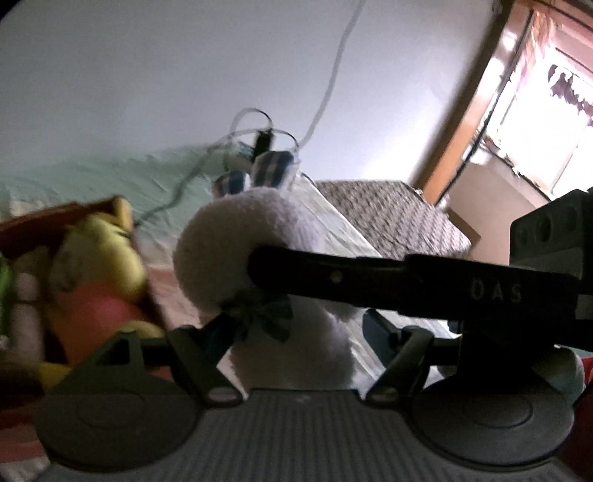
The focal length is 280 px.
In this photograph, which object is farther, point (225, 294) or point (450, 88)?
point (450, 88)

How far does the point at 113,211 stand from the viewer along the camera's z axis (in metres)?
0.21

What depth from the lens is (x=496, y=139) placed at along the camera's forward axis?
5.209ft

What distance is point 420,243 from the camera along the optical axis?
2.868 feet

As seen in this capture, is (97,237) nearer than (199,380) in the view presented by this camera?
No

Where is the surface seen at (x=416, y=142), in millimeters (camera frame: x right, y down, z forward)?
(504, -474, 1127)

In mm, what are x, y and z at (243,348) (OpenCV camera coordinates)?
(-28, 47, 118)

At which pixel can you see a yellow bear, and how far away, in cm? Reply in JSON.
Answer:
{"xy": [93, 267], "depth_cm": 16.8}

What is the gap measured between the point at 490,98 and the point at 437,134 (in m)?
0.46

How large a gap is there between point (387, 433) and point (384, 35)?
92.7cm

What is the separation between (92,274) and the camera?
0.546 feet

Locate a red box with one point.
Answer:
(56, 215)

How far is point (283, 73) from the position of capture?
588 millimetres

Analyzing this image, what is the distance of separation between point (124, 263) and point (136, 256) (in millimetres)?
12

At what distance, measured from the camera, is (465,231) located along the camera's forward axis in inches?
90.93

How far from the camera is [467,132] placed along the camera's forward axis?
1207 millimetres

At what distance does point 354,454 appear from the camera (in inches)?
1.58

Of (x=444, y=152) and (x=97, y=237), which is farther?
(x=444, y=152)

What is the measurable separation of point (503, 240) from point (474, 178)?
2.040 ft
